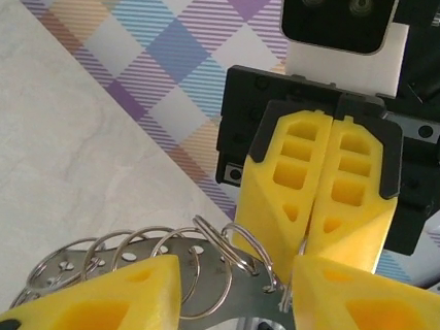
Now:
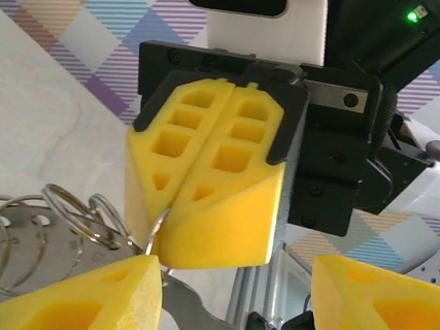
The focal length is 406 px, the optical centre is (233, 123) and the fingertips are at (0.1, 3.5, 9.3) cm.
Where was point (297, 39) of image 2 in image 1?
[375, 71]
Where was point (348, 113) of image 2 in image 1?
[422, 143]
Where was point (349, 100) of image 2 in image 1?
[424, 131]
